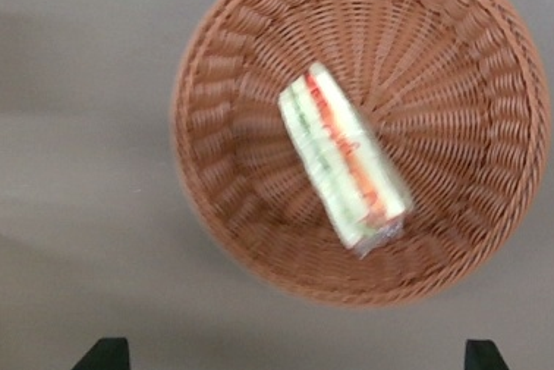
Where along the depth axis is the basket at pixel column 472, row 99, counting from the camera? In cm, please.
Around 47.5 centimeters.

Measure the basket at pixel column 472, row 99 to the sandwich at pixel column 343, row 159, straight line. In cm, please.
Around 14.0 centimeters.

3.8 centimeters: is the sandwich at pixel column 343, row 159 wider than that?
Yes.

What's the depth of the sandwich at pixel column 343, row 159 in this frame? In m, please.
Around 0.401 meters.

